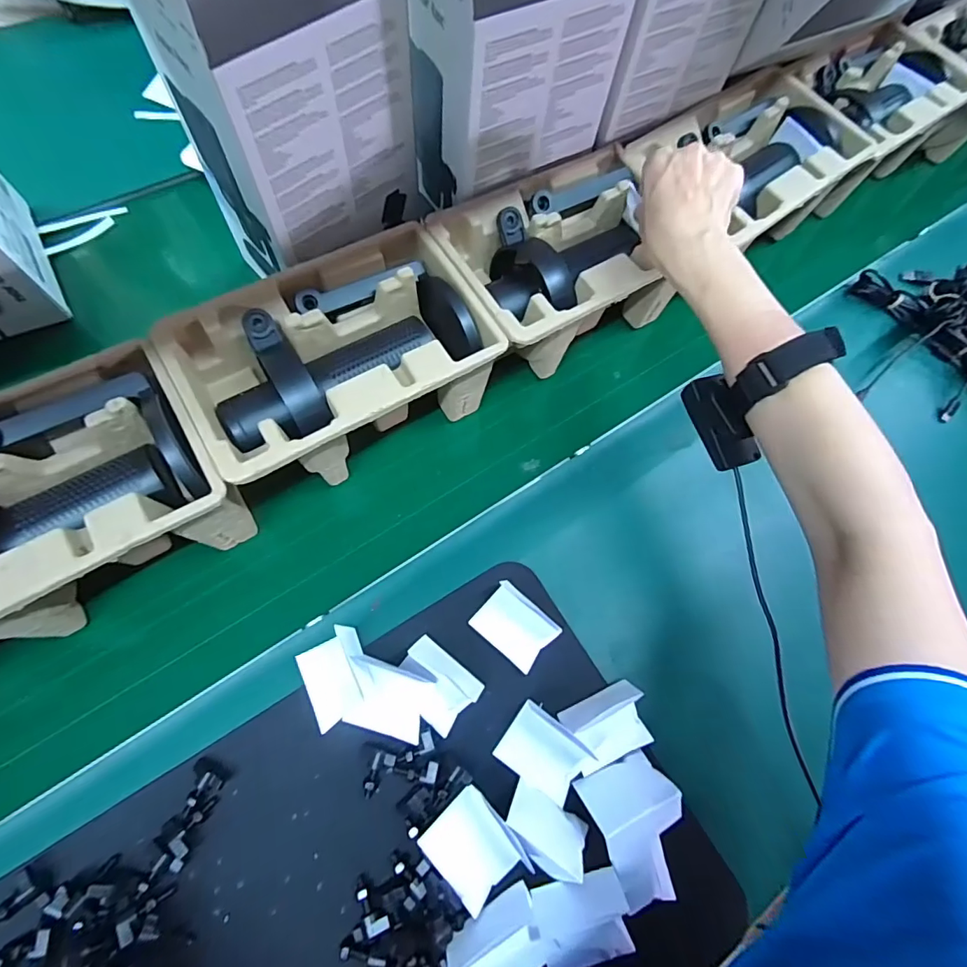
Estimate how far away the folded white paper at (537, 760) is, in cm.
35.8
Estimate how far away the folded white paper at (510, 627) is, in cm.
38.8
